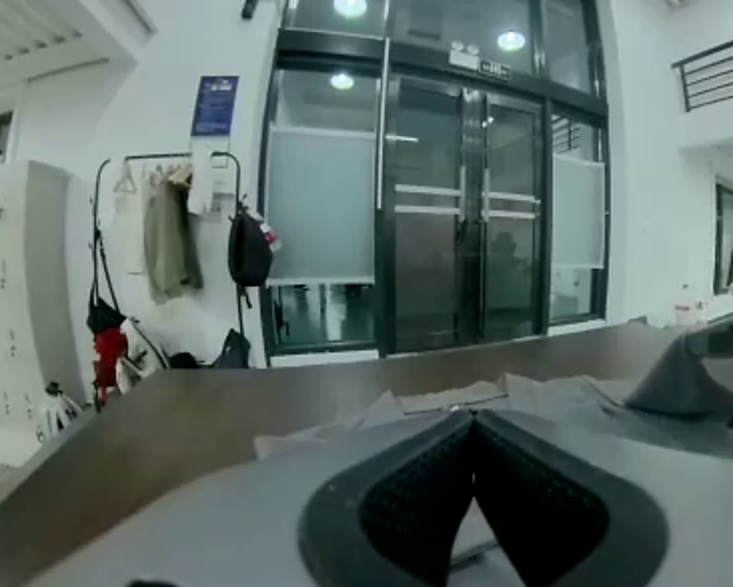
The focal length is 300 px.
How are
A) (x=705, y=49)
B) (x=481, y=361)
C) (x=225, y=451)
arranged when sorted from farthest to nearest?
(x=705, y=49)
(x=481, y=361)
(x=225, y=451)

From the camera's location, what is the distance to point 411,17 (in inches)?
84.48

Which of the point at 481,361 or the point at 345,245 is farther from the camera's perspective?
the point at 345,245

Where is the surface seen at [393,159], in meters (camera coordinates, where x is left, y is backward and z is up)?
(-0.180, -2.349, 1.092)

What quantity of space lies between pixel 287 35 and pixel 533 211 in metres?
2.699

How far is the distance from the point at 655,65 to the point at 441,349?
434.2cm

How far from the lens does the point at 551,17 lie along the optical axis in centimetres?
217.0

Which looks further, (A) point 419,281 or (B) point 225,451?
(A) point 419,281

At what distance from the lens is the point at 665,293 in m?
2.417

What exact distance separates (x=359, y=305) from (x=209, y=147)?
5.336ft

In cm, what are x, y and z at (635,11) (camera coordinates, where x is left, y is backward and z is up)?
(-303.7, -178.8, 358.8)

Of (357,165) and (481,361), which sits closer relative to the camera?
(481,361)

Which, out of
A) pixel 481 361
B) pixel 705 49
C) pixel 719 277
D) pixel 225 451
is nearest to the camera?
pixel 225 451

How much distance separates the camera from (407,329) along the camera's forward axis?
2.637m

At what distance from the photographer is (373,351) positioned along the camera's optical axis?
259.1 cm

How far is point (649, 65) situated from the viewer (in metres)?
1.934

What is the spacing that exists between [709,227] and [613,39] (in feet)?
9.730

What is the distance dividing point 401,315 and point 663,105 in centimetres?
400.7

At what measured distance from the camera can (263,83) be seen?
202.7 centimetres

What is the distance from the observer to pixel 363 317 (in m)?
2.625

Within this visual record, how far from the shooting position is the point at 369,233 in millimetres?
2464

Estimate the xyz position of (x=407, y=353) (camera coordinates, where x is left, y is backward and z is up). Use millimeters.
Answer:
(-346, -2668, -533)

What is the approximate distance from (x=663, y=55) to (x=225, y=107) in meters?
4.958
